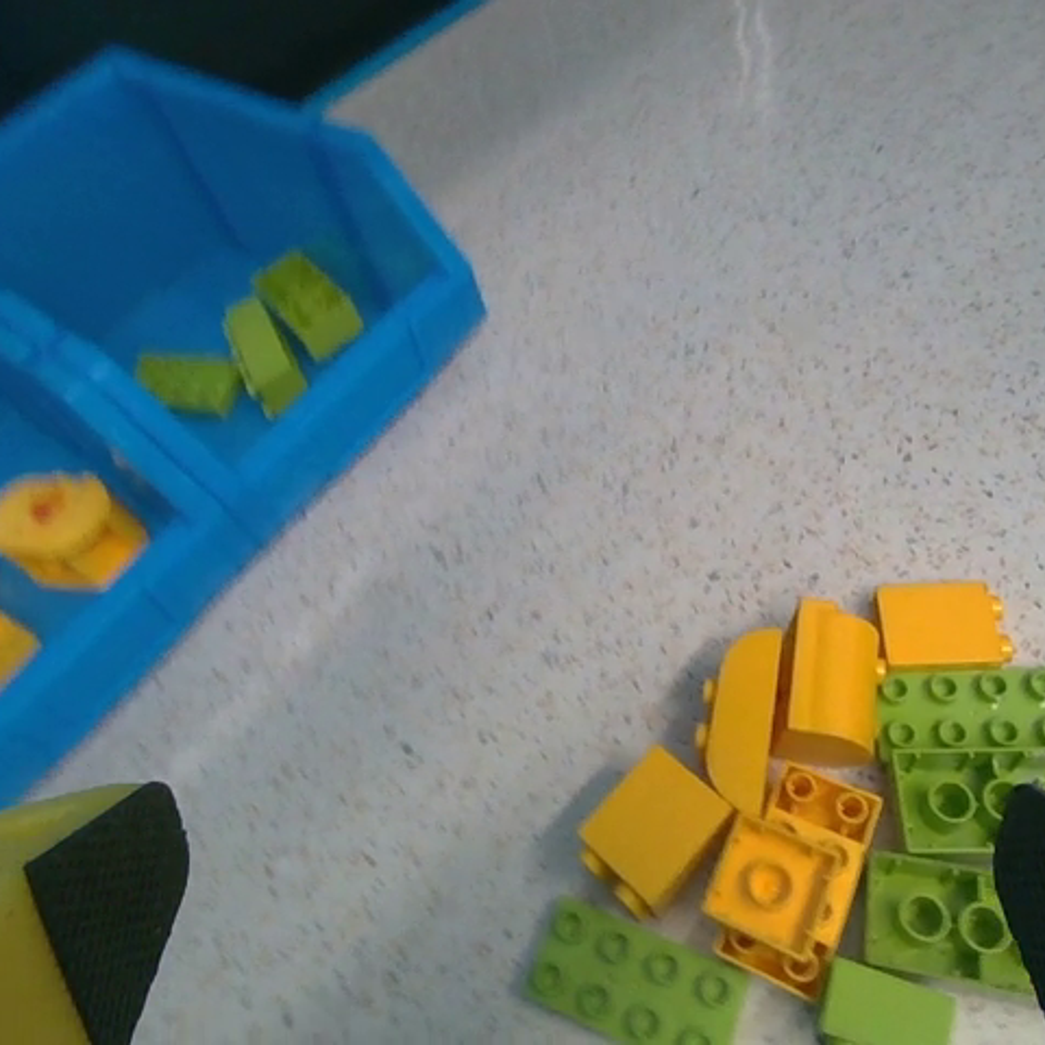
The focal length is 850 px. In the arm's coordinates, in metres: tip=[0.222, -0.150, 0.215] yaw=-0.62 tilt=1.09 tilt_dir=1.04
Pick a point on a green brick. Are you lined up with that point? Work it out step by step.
Green brick: pixel (937, 924)
Spot straight below the gripper: (701, 1006)
Error right in the picture ≈ 0.069 m
Error up in the picture ≈ 0.020 m
Picture right, in the arm's axes = (cos(yaw), sin(yaw)) = (cos(-0.62), sin(-0.62)) = (0.814, -0.581)
Picture up, in the arm's axes = (-sin(yaw), cos(yaw)) = (0.581, 0.814)
Move = error right × picture right + error up × picture up = 0.069 × (0.814, -0.581) + 0.020 × (0.581, 0.814) = (0.068, -0.024) m
Goal = tip + move = (0.222, -0.150) + (0.068, -0.024) = (0.290, -0.174) m
Distance to move = √(0.068² + (-0.024)²) = 0.072 m
Lined up (within 0.02 m)? 0.072 ≥ 0.02, so no
